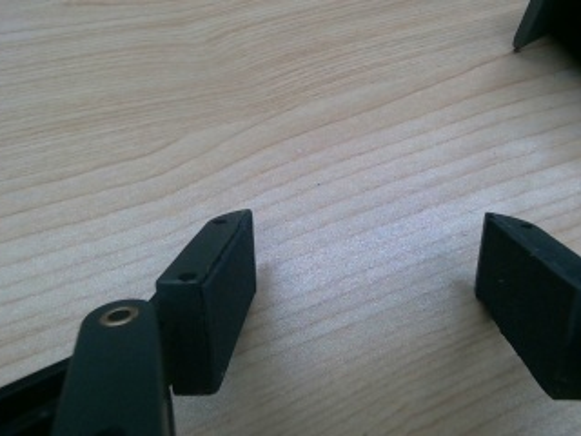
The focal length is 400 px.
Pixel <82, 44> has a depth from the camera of 6.7 in.
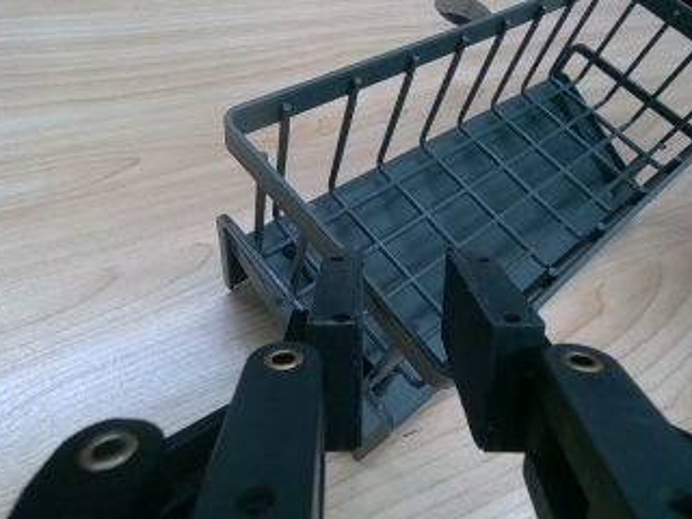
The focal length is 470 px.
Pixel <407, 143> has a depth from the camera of 11.2 in.
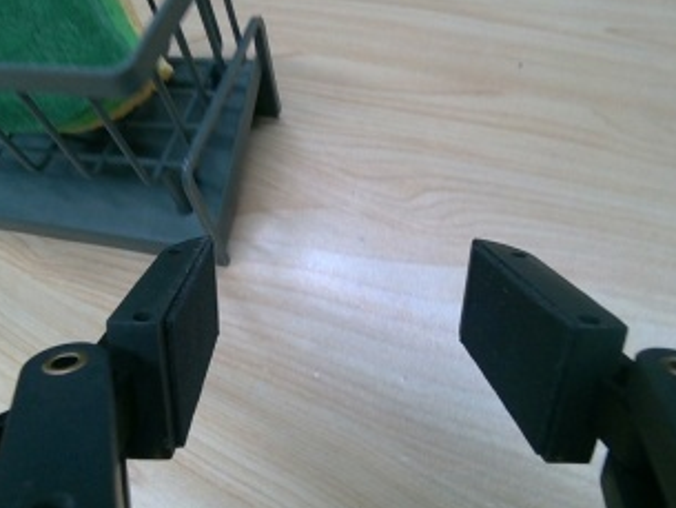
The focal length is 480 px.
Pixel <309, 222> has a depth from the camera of 8.6 in.
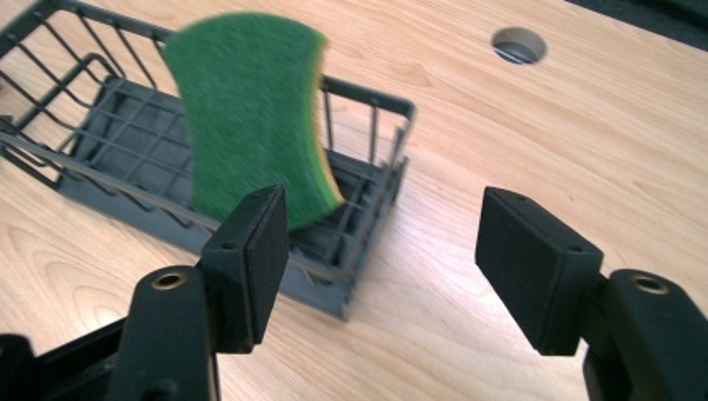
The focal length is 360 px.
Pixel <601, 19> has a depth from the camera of 13.7 in.
